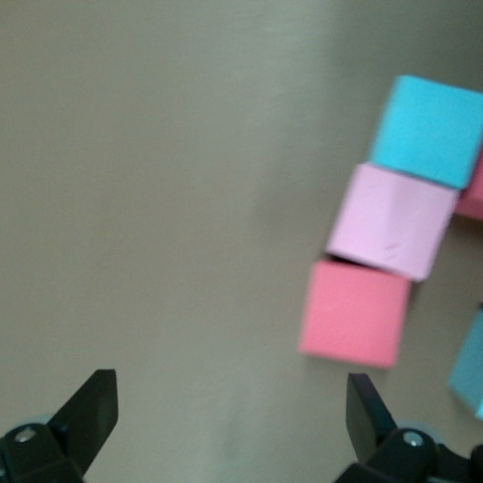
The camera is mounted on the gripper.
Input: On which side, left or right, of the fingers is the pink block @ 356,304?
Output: Hmm, right.
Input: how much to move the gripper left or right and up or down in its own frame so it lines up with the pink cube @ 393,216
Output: Move 9.8cm to the right and 7.3cm up.
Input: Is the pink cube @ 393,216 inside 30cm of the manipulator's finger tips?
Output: yes
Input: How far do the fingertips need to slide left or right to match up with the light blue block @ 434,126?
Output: 12.1cm to the right, approximately.
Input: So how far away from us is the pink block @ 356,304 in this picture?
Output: Close to 24.8cm.
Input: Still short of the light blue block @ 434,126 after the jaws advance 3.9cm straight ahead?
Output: yes
